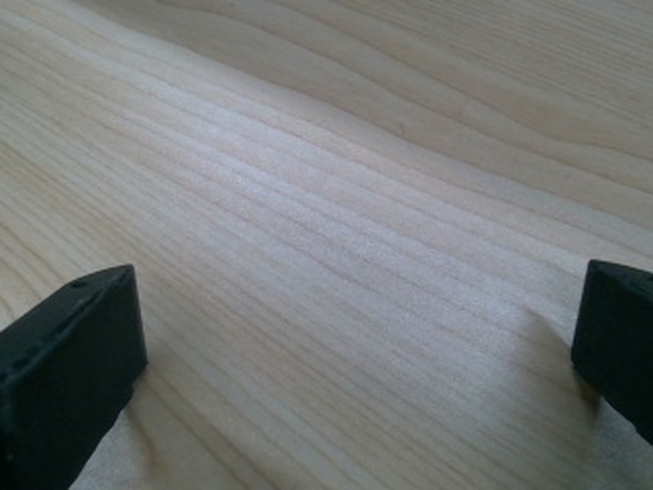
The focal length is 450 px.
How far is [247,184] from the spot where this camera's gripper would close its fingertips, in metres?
0.036

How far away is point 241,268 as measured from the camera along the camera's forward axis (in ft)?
0.347

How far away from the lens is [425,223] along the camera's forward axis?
11.2 centimetres

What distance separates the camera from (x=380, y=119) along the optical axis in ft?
0.417

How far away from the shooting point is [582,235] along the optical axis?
0.363 ft

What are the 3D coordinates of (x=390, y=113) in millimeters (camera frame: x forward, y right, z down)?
(128, 18, -38)

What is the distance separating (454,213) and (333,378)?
0.051 m

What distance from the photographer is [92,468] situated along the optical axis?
8.6 centimetres

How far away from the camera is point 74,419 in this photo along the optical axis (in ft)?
0.204

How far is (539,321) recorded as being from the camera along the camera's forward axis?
3.96 inches

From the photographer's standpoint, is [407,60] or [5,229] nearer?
[5,229]

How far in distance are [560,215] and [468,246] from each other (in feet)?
0.086

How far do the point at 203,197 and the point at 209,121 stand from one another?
0.026m

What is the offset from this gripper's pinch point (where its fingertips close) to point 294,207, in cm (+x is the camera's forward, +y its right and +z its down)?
(0.1, -1.5, -1.6)

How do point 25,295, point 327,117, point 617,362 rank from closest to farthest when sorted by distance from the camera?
point 617,362, point 25,295, point 327,117

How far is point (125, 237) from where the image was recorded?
0.109m

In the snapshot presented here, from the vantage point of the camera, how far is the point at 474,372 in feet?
0.313

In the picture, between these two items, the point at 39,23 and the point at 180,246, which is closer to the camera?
the point at 180,246

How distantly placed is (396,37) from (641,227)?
3.53 inches

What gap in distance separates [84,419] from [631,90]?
0.530ft

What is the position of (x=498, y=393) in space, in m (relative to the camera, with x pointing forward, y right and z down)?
(0.093, 0.036, 0.031)

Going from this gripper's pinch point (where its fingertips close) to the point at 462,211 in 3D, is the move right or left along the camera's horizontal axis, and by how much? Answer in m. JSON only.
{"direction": "right", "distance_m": 0.027}

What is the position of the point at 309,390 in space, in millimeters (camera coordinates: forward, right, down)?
(93, -4, 31)

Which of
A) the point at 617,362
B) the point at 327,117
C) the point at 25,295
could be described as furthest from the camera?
the point at 327,117

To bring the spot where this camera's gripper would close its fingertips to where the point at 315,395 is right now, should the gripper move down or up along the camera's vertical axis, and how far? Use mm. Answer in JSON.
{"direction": "down", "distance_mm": 25}

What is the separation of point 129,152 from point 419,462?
0.105m

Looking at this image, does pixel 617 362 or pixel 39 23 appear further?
pixel 39 23
